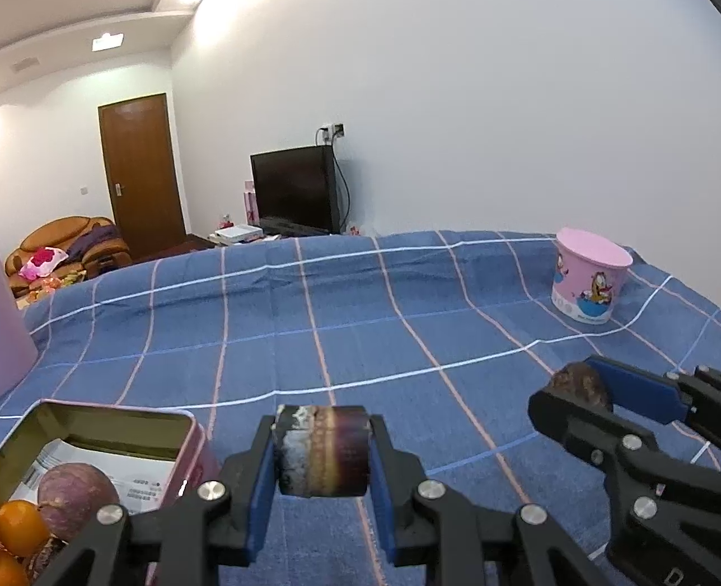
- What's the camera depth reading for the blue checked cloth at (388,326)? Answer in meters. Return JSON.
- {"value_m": 0.329}
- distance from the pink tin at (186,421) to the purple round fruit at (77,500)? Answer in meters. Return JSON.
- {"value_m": 0.076}
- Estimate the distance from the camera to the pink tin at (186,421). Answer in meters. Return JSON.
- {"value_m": 0.156}
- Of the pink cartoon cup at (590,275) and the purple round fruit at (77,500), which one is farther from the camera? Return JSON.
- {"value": "pink cartoon cup"}
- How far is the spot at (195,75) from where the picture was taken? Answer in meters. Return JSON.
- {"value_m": 2.656}
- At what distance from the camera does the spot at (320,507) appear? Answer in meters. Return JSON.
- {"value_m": 0.152}
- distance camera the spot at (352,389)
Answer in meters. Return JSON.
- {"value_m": 0.244}
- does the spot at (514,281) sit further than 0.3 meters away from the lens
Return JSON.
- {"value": true}
